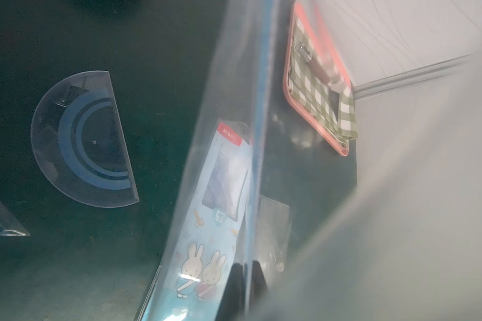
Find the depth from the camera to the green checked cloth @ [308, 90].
That's 42.1cm.

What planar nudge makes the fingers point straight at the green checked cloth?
That's 13.0cm right and 0.8cm up.

